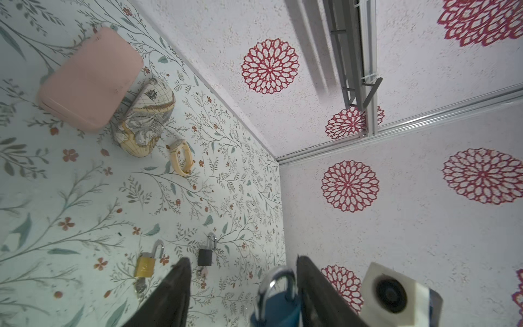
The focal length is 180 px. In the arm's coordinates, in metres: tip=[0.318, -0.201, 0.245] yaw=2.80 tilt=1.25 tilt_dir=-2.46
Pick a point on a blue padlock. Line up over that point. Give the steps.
Blue padlock: at (278, 309)
Where the gripper would land: (64, 267)
Gap right in the image ≈ 0.000 m
Gap up in the image ≈ -0.015 m
Image right, in the arm's axes = (cos(yaw), sin(yaw)) = (cos(2.80), sin(2.80)) = (-0.942, 0.335)
Image up, in the arm's axes = (-sin(yaw), cos(yaw)) = (-0.335, -0.942)
Move = gap right × image right + gap up × image up = 0.000 × (-0.942, 0.335) + (-0.015) × (-0.335, -0.942) = (0.005, 0.014) m
Goal = tip + move = (0.318, -0.201) + (0.005, 0.014) = (0.323, -0.187) m
Length of the move = √(0.005² + 0.014²) = 0.015 m
Lined up already (within 0.02 m)? 0.015 < 0.02, so yes
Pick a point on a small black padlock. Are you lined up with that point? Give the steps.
Small black padlock: at (206, 252)
Where the gripper would land: (64, 267)
Gap right in the image ≈ 0.213 m
Gap up in the image ≈ 0.023 m
Image right, in the arm's axes = (cos(yaw), sin(yaw)) = (cos(2.80), sin(2.80)) = (-0.942, 0.335)
Image up, in the arm's axes = (-sin(yaw), cos(yaw)) = (-0.335, -0.942)
Move = gap right × image right + gap up × image up = 0.213 × (-0.942, 0.335) + 0.023 × (-0.335, -0.942) = (-0.208, 0.050) m
Goal = tip + move = (0.318, -0.201) + (-0.208, 0.050) = (0.110, -0.151) m
Length of the move = √((-0.208)² + 0.050²) = 0.214 m
Lined up (within 0.02 m)? 0.214 ≥ 0.02, so no
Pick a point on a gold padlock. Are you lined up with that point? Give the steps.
Gold padlock: at (144, 270)
Where the gripper would land: (64, 267)
Gap right in the image ≈ 0.092 m
Gap up in the image ≈ -0.005 m
Image right, in the arm's axes = (cos(yaw), sin(yaw)) = (cos(2.80), sin(2.80)) = (-0.942, 0.335)
Image up, in the arm's axes = (-sin(yaw), cos(yaw)) = (-0.335, -0.942)
Move = gap right × image right + gap up × image up = 0.092 × (-0.942, 0.335) + (-0.005) × (-0.335, -0.942) = (-0.085, 0.036) m
Goal = tip + move = (0.318, -0.201) + (-0.085, 0.036) = (0.233, -0.165) m
Length of the move = √((-0.085)² + 0.036²) = 0.092 m
Lined up (within 0.02 m)? 0.092 ≥ 0.02, so no
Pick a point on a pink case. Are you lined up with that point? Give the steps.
Pink case: at (82, 93)
Where the gripper would land: (64, 267)
Gap right in the image ≈ -0.057 m, ignoring height (the point only appears right of the landing spot because of the viewpoint)
Gap up in the image ≈ 0.187 m
Image right, in the arm's axes = (cos(yaw), sin(yaw)) = (cos(2.80), sin(2.80)) = (-0.942, 0.335)
Image up, in the arm's axes = (-sin(yaw), cos(yaw)) = (-0.335, -0.942)
Move = gap right × image right + gap up × image up = -0.057 × (-0.942, 0.335) + 0.187 × (-0.335, -0.942) = (-0.009, -0.195) m
Goal = tip + move = (0.318, -0.201) + (-0.009, -0.195) = (0.309, -0.396) m
Length of the move = √((-0.009)² + (-0.195)²) = 0.195 m
Lined up (within 0.02 m)? 0.195 ≥ 0.02, so no
